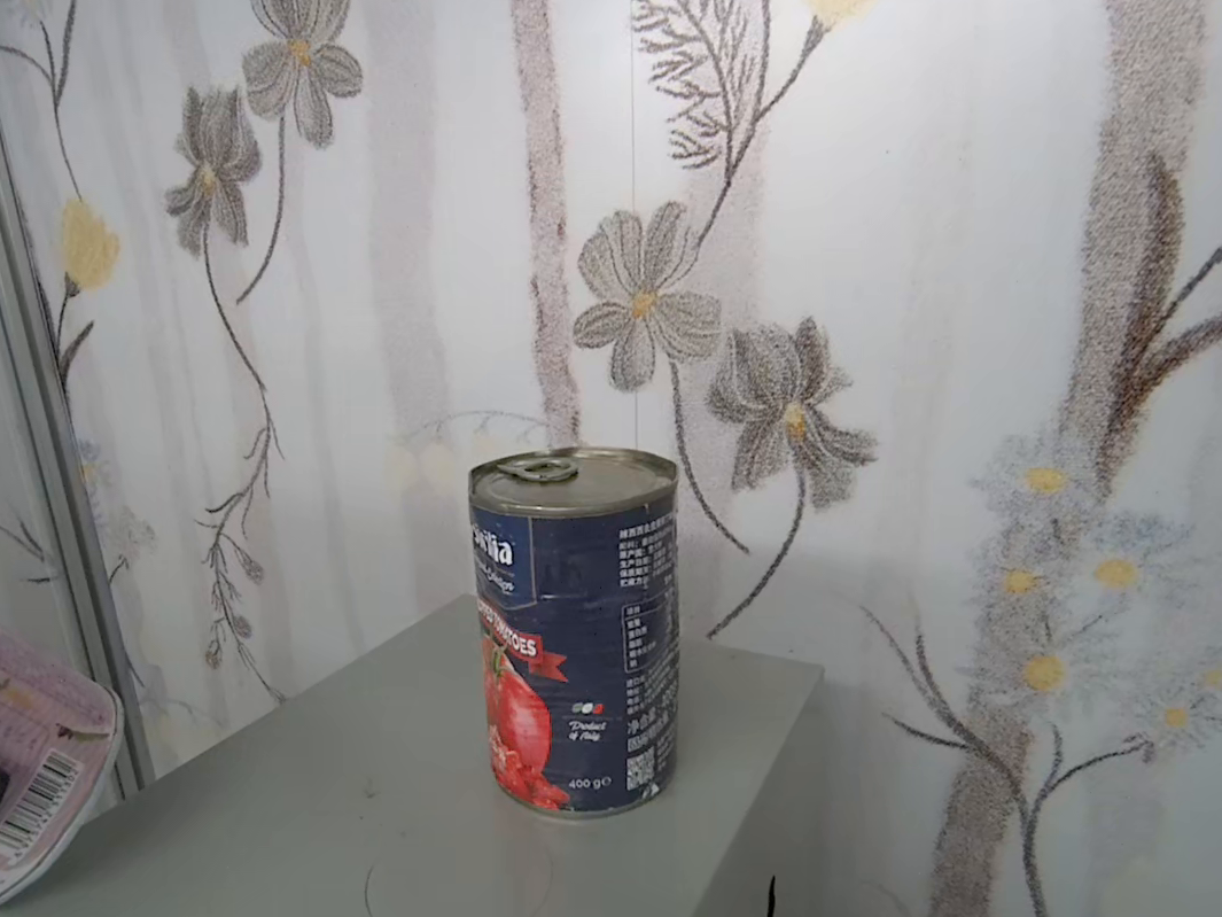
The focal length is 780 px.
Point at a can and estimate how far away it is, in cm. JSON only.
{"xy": [573, 511], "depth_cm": 24.1}
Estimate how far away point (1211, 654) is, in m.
0.381
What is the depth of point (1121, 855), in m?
0.425
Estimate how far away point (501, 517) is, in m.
0.247
